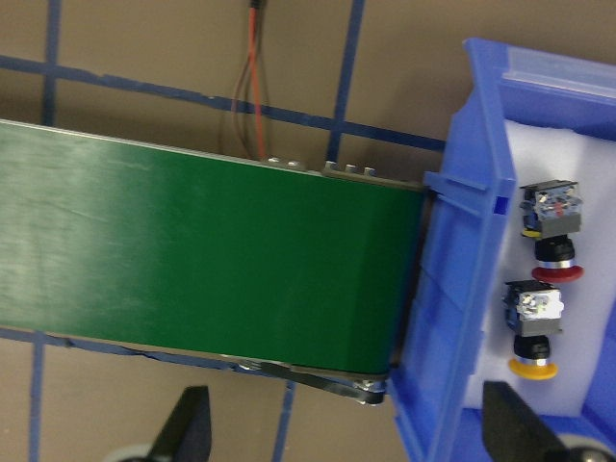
the depth at pixel 534,372 in centimeters? Round it. 37 centimetres
the depth at pixel 287,444 in centimeters? Round it. 45 centimetres
the depth at pixel 369,24 in centimeters? Round it. 36 centimetres
